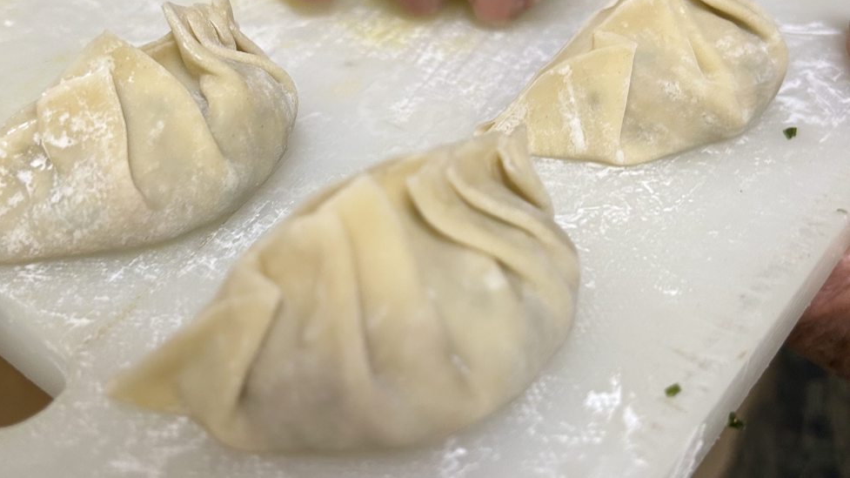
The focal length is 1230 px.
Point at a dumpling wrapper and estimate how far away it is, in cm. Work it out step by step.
Location: (380, 311)
Opposite edges: (126, 400), (557, 228)
Span in the image = √((557 - 126)² + (400 - 228)²) = 464 px
Actual span ≈ 7.5 cm
Distance from the camera = focal length × actual span / span in the image = 1230 × 7.5 / 464 = 19.9 cm
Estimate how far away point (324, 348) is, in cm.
19.6
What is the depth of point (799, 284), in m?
0.23
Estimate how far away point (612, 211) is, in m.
0.24
